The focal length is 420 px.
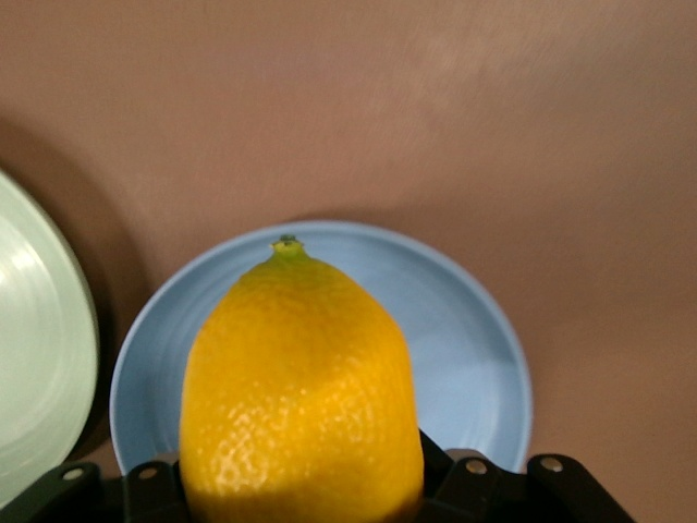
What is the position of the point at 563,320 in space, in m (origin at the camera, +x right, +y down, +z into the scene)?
(0.110, 0.030, 0.218)

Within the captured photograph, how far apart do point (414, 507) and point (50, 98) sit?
0.716 ft

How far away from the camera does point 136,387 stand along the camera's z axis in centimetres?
19.6

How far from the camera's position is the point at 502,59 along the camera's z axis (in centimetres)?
18.9

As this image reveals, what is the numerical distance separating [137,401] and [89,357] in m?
0.030

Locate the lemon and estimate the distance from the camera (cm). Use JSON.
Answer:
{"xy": [300, 392], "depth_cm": 8.2}

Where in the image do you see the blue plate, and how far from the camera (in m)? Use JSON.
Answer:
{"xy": [474, 349], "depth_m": 0.202}

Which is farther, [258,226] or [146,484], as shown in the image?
[258,226]

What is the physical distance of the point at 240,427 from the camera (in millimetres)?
82

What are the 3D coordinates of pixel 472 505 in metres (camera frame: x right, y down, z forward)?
(0.027, 0.054, 0.093)

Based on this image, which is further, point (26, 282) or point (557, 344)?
point (557, 344)

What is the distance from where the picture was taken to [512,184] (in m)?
0.201

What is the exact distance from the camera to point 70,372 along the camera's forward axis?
195 mm

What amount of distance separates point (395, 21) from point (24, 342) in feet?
0.748

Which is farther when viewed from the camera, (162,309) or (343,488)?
(162,309)

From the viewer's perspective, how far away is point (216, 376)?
8.7cm

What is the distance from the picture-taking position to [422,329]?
0.204 m

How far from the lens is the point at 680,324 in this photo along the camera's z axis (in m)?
0.220

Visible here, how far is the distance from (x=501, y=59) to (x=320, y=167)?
0.312 ft
